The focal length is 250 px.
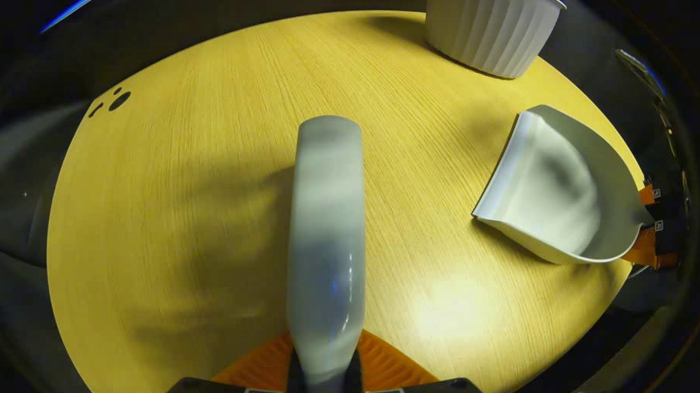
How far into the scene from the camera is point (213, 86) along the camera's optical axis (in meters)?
0.202

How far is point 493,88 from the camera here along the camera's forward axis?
222mm

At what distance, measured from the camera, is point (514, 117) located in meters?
0.205

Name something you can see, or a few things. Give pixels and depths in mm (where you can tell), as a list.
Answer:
- wooden desktop (176, 229): 144 mm
- dustpan (556, 190)
- white ribbed garbage bin (489, 10)
- small grey broom (326, 244): 98 mm

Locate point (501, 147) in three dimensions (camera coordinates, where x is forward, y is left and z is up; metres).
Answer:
(0.185, -0.135, 0.052)

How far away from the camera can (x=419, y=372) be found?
7.6cm

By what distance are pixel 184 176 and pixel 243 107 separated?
8.4 cm

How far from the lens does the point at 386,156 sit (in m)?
0.174

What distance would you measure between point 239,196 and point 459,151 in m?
0.169

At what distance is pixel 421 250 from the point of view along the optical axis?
0.482 feet

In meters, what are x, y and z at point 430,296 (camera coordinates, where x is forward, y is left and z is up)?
(0.135, -0.052, -0.069)

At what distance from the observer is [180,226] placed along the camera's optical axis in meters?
0.145

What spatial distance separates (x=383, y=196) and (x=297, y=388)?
5.22 inches

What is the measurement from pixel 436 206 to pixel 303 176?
95 mm

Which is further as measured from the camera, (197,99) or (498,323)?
(197,99)

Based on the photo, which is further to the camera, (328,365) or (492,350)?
(492,350)

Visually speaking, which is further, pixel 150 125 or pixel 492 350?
pixel 150 125

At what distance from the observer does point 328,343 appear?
0.273 feet
